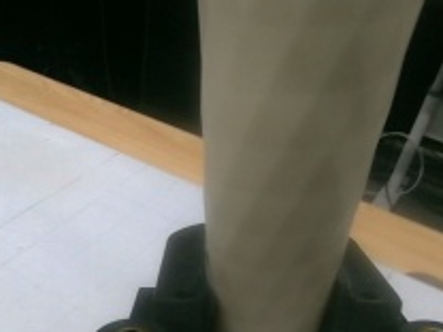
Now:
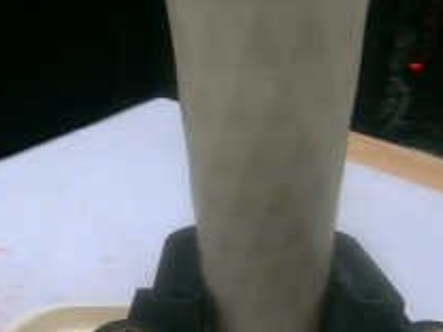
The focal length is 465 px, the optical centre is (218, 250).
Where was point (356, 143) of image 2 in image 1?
[121, 120]
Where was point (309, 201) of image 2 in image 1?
moved
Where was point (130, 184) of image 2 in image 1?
out of view
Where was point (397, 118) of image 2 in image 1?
hidden
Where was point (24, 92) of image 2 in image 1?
out of view
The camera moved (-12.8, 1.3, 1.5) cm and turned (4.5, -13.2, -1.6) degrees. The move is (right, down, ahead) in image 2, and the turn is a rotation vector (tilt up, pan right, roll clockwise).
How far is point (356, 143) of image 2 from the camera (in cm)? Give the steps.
Match in image 1: (121, 120)
Lens distortion: small
Without the rotation = (121, 120) rotated by (-4.5, 13.2, 1.6) degrees = (233, 160)
Shift in x = 233 - 356 = -123 px
Pixels from centre = 233 - 218 = 15 px
Depth = (focal length * move right - pixels from centre * move ahead) / shift = (465 * (-12.8) - 15 * 1.5) / (-123) = (-5952 - 22.5) / (-123) = -5974.5 / (-123) = 48.6 cm
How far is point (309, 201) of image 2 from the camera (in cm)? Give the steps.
Match in image 1: it moved, so can't triangulate
Depth ~ 6.7 cm
